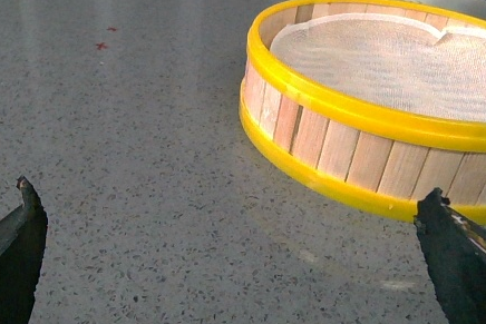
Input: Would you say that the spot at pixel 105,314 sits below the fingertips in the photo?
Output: yes
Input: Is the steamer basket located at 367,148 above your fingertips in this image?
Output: yes
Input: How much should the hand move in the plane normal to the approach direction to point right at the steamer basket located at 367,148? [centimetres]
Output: right 9.0, then down 6.6
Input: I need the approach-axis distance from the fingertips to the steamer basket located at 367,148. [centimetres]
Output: 12.5
